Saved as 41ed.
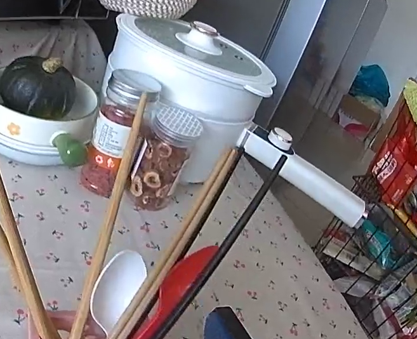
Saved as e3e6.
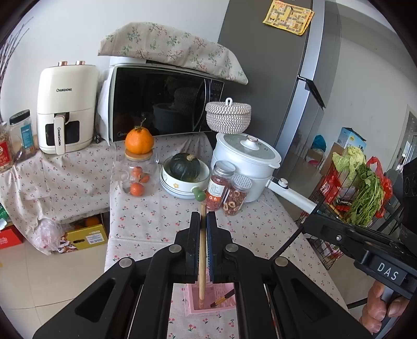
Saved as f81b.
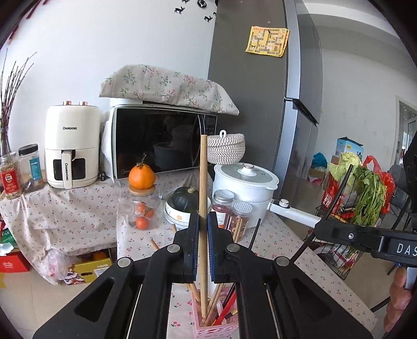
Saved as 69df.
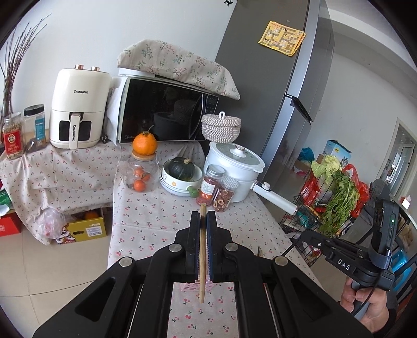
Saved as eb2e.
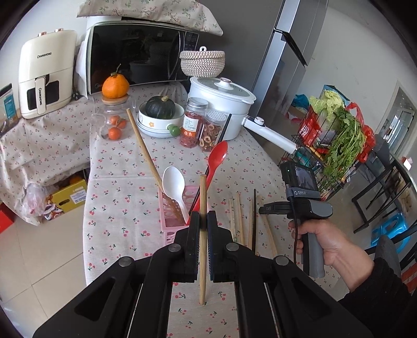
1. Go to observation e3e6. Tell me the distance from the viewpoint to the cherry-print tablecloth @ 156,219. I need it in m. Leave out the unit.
0.410
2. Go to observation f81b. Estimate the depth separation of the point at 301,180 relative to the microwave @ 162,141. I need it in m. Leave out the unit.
0.546
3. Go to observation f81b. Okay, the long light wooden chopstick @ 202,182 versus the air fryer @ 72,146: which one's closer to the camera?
long light wooden chopstick
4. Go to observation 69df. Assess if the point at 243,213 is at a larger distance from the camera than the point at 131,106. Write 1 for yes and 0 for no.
1
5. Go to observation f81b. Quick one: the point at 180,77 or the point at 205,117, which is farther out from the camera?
point at 205,117
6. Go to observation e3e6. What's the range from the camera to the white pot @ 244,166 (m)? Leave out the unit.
0.454
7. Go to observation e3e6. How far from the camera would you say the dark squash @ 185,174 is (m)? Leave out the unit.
0.477
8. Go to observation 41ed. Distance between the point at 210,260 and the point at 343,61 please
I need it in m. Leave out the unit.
1.084
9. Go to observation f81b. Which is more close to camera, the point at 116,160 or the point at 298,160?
point at 116,160
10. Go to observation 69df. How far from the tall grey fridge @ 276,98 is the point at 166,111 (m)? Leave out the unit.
0.550
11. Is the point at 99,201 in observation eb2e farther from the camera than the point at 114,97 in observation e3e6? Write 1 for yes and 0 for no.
0
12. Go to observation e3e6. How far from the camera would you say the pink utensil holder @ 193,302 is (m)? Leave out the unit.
0.178
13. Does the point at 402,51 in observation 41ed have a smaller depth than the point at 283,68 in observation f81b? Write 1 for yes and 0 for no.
0
